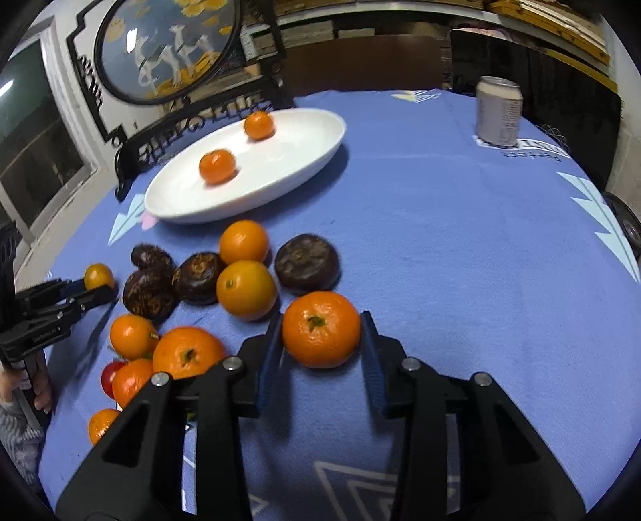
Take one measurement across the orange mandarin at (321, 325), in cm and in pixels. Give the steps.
Actual size ≈ 3.8 cm
Endpoints: (321, 290), (321, 369)
Size in pixels = 369 - 290 = 79 px
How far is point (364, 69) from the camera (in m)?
0.824
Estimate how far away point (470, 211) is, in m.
0.174
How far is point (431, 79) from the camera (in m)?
0.754
